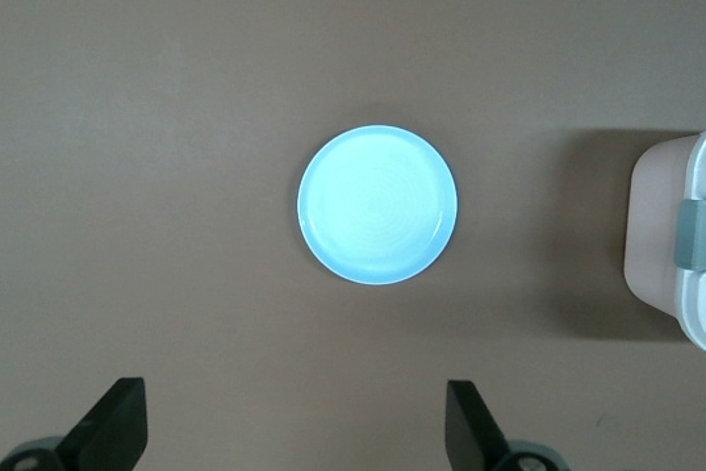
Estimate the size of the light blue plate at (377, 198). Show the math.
Actual size ~ 18.6 cm
Edge pixels: (306, 169), (447, 240)
Size in the image = sqrt((447 - 306)**2 + (240 - 169)**2) = 158 px
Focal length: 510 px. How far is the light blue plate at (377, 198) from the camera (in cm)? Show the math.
Distance from the camera = focal length * actual size / size in the image = 510 * 18.6 / 158 = 60.0 cm
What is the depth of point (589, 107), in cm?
60.9
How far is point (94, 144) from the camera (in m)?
0.602
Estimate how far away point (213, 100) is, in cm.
60.1
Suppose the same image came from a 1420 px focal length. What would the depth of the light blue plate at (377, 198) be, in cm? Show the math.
Distance from the camera = focal length * actual size / size in the image = 1420 * 18.6 / 158 = 167.2 cm
